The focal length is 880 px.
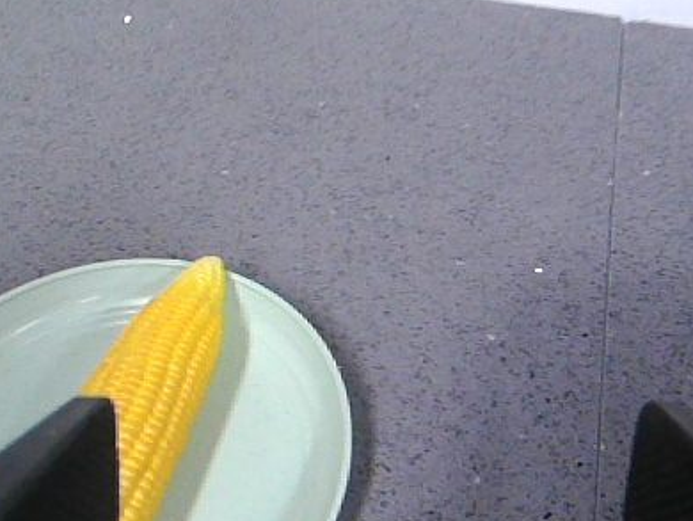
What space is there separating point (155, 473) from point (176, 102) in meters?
0.28

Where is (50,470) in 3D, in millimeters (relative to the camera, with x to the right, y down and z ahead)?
(-31, 22, 96)

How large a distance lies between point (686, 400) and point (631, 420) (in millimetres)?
30

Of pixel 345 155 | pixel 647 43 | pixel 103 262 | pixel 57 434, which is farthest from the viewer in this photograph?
pixel 647 43

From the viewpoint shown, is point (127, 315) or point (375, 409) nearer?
point (375, 409)

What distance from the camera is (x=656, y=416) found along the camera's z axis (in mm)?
112

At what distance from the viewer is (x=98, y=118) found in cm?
54.3

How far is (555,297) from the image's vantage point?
445 mm

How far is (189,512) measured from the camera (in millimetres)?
361

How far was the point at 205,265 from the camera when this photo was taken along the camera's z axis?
0.41m

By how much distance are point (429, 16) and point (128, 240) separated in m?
0.27

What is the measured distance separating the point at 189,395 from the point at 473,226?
0.629ft

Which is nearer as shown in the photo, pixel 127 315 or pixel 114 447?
pixel 114 447

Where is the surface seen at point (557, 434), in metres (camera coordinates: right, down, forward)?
(0.094, 0.078, 0.391)

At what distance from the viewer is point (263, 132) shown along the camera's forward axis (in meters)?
0.53

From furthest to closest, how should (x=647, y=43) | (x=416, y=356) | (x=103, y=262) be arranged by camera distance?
(x=647, y=43) > (x=103, y=262) > (x=416, y=356)

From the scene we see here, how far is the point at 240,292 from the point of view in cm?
42.0

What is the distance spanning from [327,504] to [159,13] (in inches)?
15.85

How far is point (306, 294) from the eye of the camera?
17.64 inches

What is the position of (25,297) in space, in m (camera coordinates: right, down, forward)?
(-0.148, 0.017, 0.416)

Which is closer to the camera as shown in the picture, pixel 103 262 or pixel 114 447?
pixel 114 447

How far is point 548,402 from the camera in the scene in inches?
15.86

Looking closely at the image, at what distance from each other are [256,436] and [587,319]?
17.3cm
